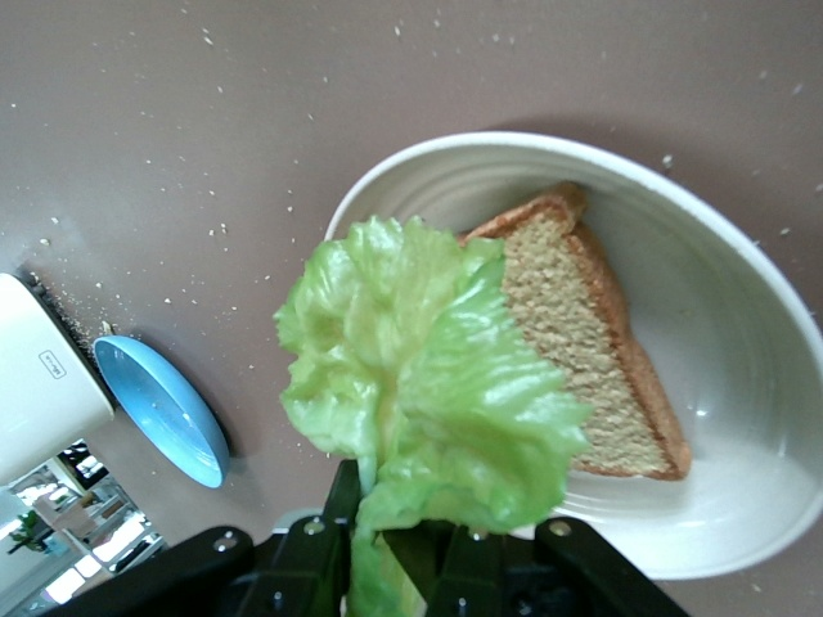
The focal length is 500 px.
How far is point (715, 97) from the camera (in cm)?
12.9
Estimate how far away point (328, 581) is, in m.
0.103
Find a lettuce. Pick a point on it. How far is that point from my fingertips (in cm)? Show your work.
Where the fingertips would meet: pixel (382, 491), depth ≈ 16.4 cm
Lettuce: pixel (418, 379), depth ≈ 13.4 cm
Forward = object depth - fingertip depth = 13.4 - 16.4 = -3.0 cm
Right of the fingertips ≈ 1.2 cm
Down from the fingertips ≈ -4.1 cm
Distance = √(forward² + right² + down²) = √((-3.0)² + 1.2² + (-4.1)²) = 5.2 cm
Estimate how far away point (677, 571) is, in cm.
19.2
